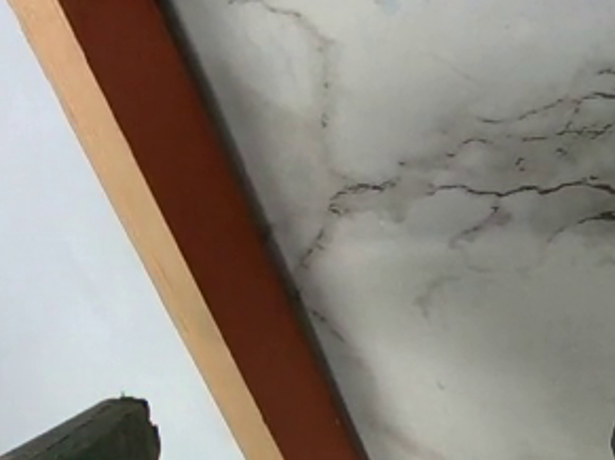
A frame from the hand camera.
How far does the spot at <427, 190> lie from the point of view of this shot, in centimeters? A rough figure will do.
About 15 centimeters.
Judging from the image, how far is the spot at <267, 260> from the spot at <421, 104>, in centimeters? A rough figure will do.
About 6 centimeters.
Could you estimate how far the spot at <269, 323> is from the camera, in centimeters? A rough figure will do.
About 18 centimeters.
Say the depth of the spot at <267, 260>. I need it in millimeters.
About 183 millimeters.
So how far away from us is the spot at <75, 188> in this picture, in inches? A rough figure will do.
About 8 inches.
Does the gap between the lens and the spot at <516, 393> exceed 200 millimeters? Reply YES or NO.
NO.
